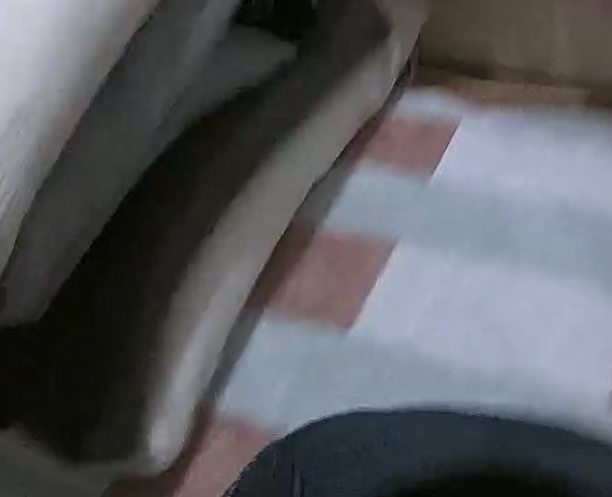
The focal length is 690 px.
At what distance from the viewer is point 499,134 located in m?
0.45

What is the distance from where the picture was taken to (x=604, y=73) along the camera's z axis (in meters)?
0.46

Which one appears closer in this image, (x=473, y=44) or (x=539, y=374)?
(x=539, y=374)

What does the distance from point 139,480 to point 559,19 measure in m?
0.40

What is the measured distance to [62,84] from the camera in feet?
0.65

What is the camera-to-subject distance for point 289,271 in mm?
383

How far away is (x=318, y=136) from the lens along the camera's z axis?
389 millimetres

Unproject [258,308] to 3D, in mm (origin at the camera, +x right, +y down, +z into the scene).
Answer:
(-25, 31, 365)

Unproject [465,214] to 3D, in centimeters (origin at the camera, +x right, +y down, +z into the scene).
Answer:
(9.3, -2.1, 39.7)

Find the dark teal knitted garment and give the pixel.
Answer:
(396, 458)

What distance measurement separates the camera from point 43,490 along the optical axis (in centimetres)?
29.2

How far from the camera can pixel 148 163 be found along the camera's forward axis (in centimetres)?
26.9

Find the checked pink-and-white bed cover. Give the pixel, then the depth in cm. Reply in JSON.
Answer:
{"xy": [534, 264], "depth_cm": 36.1}

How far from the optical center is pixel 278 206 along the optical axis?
35.7 centimetres

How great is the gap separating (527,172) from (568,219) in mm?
48

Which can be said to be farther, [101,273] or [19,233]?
[101,273]

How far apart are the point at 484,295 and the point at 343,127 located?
0.458 feet

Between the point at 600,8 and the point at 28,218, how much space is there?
0.40 metres

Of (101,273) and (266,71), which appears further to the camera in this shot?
(266,71)
